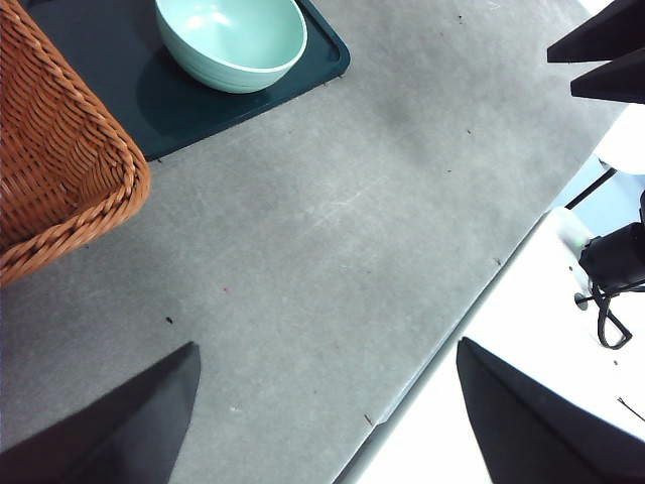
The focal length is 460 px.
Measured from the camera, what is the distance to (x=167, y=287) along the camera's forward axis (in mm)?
312

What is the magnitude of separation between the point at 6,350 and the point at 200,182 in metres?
0.17

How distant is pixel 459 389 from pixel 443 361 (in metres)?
0.03

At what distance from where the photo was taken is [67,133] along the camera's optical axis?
11.10 inches

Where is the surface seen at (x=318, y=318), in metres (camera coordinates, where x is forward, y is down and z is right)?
(0.352, 0.058, -0.009)

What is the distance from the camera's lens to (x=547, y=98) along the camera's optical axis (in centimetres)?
63.8

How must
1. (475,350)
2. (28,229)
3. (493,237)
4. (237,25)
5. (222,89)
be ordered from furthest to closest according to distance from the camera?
1. (493,237)
2. (237,25)
3. (222,89)
4. (28,229)
5. (475,350)

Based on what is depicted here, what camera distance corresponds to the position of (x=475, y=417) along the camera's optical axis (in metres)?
0.11

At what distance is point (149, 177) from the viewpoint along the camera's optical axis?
27.4 cm

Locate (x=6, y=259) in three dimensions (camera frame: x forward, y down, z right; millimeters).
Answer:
(221, 8, -156)

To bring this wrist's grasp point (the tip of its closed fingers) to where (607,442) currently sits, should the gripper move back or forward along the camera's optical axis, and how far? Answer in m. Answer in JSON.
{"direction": "back", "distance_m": 0.049}

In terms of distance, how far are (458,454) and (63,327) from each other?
0.970ft

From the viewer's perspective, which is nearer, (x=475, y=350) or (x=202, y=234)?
(x=475, y=350)

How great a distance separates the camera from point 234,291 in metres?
0.33

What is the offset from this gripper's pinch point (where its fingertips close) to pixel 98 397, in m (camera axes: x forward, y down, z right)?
(0.147, 0.061, -0.137)

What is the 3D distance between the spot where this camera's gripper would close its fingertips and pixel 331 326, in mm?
234

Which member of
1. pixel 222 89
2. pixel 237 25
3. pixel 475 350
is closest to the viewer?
pixel 475 350

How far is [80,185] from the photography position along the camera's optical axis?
293 mm

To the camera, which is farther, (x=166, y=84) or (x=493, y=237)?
(x=493, y=237)

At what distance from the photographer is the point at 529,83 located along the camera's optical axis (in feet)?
2.08

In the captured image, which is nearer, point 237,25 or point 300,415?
point 300,415

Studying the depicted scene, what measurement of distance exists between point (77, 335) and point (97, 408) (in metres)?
0.22

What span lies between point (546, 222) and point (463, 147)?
129 mm

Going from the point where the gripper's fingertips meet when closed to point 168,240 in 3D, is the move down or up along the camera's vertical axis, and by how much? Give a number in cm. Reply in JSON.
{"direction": "up", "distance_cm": 3.1}

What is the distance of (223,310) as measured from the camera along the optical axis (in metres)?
0.32

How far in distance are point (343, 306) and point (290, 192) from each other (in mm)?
106

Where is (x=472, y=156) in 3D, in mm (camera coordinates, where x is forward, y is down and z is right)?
(514, -96, 159)
